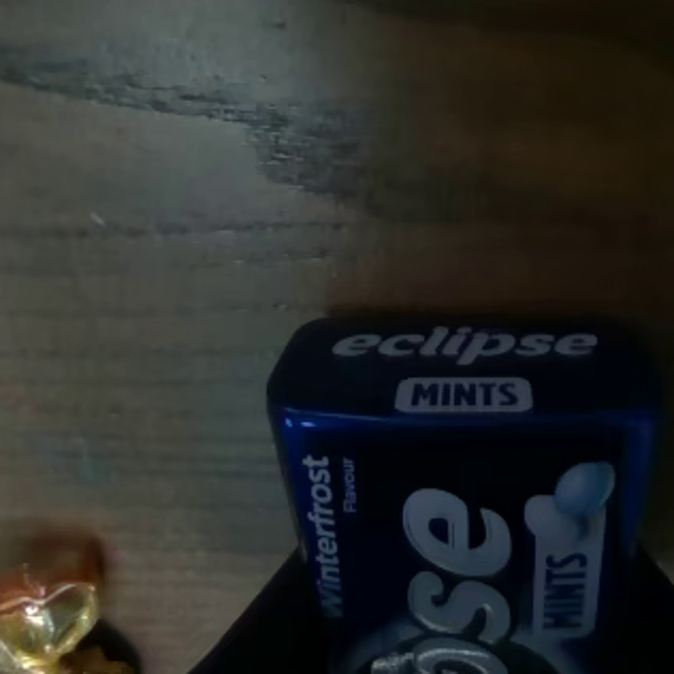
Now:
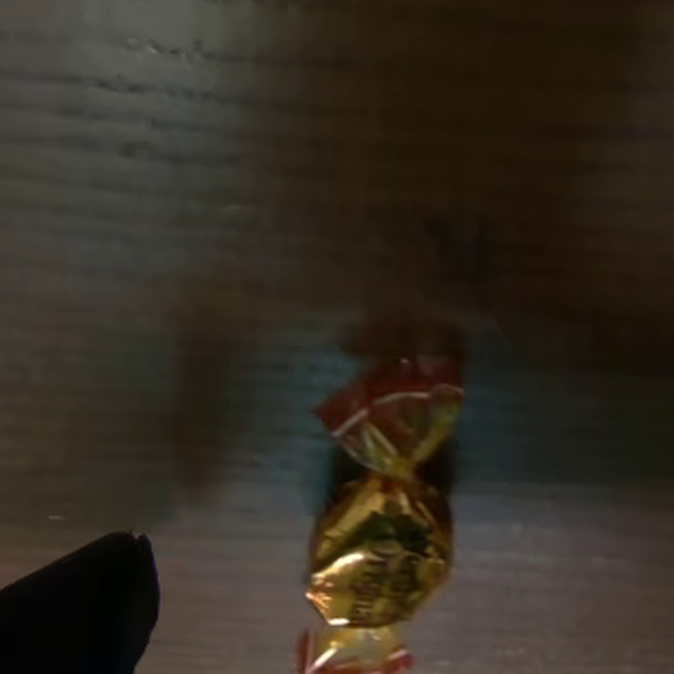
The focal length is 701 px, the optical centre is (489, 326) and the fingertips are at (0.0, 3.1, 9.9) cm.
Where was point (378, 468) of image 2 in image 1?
[9, 669]
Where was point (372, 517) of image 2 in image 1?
out of view
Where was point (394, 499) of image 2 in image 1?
out of view
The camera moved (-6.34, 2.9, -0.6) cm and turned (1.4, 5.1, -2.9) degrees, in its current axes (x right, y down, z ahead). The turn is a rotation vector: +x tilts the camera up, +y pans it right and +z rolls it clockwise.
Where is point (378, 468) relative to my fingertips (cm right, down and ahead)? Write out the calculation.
Match in image 1: (9, 669)
Lens distortion: small
Corrected for the turn = (9, 669) rotated by (-1.4, -5.1, 2.9) degrees = (-115, 687)
Parallax in x = -115 − 378 = -493 px
Pixels from centre = -115 − 489 = -604 px
Depth = (focal length × move right − pixels from centre × move ahead) / parallax = (701 × (-6.34) − (-604) × (-0.6)) / (-493) = (-4444.34 − 362.4) / (-493) = -4806.74 / (-493) = 9.7 cm
Right of the camera = (x − centre x) × depth / focal length = (378 − 489) × 9.7 / 701 = -1.5 cm
Down from the camera = (y − centre y) × depth / focal length = (468 − 326) × 9.7 / 701 = 2.0 cm
From the fingertips = (right, down, depth) − fingertips = (-1.5, 2.0, 9.7) − (0.0, 3.1, 9.9) = (-1.5, -1.1, -0.2) cm
Would the fingertips close on that exact spot? maybe
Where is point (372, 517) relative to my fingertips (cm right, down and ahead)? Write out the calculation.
Match in image 1: out of view, so can't triangulate
Depth by eye ≈ 9.8 cm
Right of the camera = (x − centre x) × depth / focal length = (372 − 489) × 9.8 / 701 = -1.6 cm
Down from the camera = (y − centre y) × depth / focal length = (517 − 326) × 9.8 / 701 = 2.7 cm
From the fingertips = (right, down, depth) − fingertips = (-1.6, 2.7, 9.8) − (0.0, 3.1, 9.9) = (-1.6, -0.4, -0.1) cm
Would the fingertips close on that exact spot? yes
